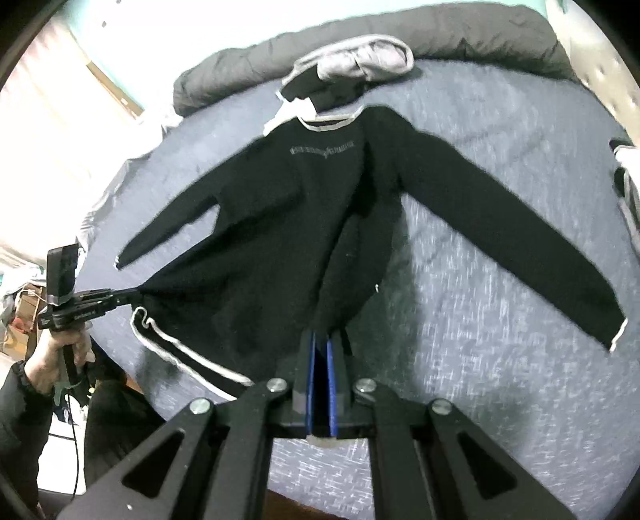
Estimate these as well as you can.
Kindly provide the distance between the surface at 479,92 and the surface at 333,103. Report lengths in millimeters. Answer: 403 millimeters
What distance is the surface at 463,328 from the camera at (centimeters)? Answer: 23.2 centimeters
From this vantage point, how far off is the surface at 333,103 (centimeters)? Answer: 52.0 centimeters
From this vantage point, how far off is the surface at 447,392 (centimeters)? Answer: 20.4 centimeters
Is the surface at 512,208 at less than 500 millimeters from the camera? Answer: yes
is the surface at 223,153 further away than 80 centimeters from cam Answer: no
